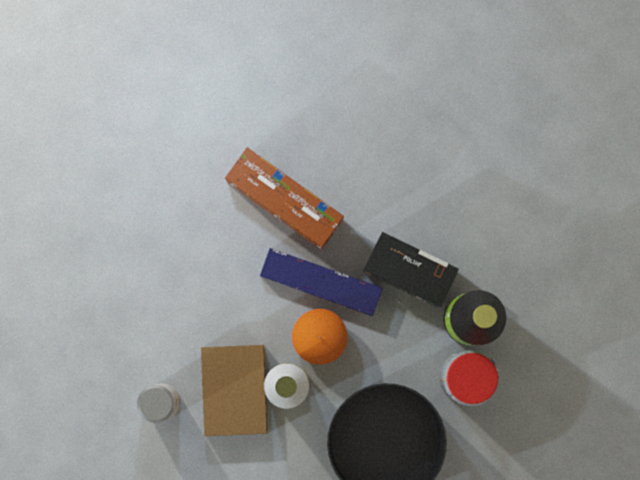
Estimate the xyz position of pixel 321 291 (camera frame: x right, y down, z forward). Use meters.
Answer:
(0.002, 0.075, 3.049)

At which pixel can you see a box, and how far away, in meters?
(410, 270), 3.010 meters

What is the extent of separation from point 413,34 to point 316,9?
0.148 metres

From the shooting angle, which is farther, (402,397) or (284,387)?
(402,397)

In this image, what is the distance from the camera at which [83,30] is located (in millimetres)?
3105

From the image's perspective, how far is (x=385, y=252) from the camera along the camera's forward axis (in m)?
3.011

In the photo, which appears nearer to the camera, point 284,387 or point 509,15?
point 284,387

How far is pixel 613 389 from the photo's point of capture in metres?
3.077

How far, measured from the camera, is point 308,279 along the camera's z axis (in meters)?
3.050

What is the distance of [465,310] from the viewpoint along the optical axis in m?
2.863

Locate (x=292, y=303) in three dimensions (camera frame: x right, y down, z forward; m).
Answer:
(-0.040, 0.093, 3.084)

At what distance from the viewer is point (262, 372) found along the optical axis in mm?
3042

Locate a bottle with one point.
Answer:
(286, 385)

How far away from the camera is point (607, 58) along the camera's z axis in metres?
3.103

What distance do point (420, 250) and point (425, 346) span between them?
15.7cm

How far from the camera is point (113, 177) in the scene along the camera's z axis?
3.094 metres

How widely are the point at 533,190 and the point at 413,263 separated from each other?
0.225 m

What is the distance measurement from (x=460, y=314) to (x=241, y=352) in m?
0.356
